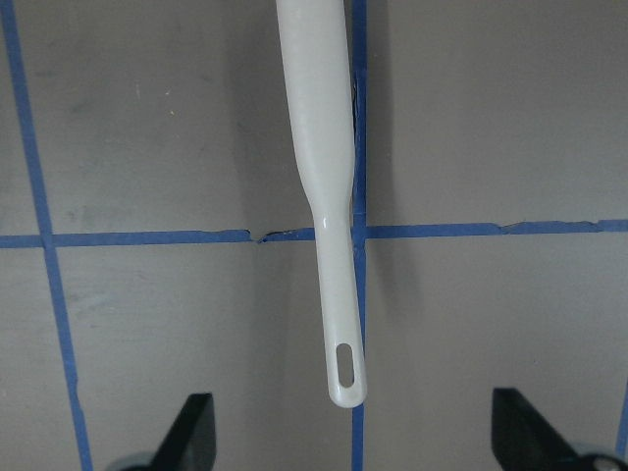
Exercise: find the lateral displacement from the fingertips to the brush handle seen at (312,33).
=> 1.5 cm to the left.
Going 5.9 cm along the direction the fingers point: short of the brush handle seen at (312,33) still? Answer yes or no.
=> yes
